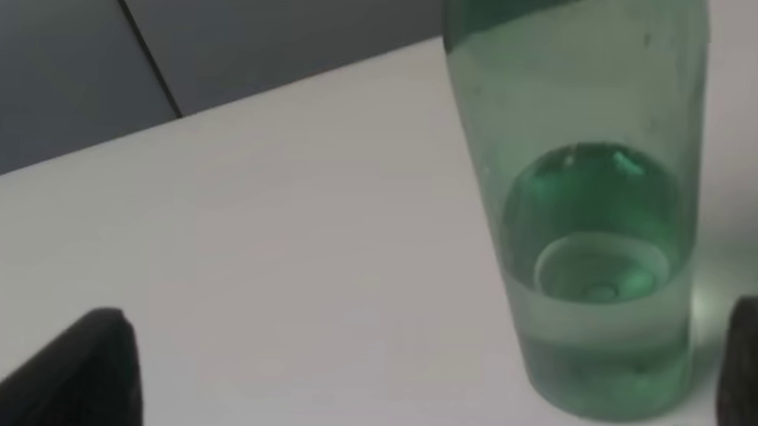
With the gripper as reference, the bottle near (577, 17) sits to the right.
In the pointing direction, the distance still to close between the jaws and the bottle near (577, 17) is 82 mm.
